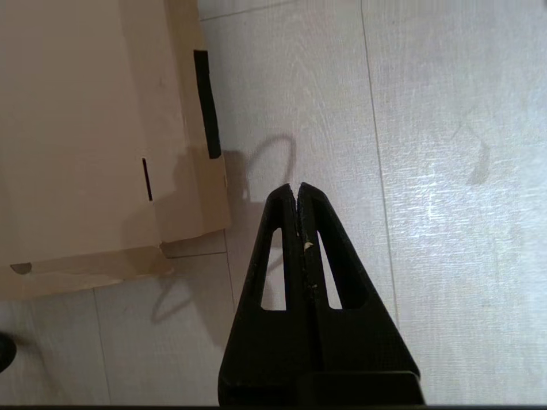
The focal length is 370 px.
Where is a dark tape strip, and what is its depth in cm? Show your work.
Pixel: (206, 104)
Edges: (199, 50), (215, 159)
Apparent size = sqrt((215 - 199)**2 + (159 - 50)**2) = 110 px
Actual size ~ 11.2 cm
Depth = focal length * actual size / apparent size = 370 * 11.2 / 110 = 37.7 cm
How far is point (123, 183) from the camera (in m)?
0.365
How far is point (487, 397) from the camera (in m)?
0.449
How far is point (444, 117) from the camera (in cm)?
42.8
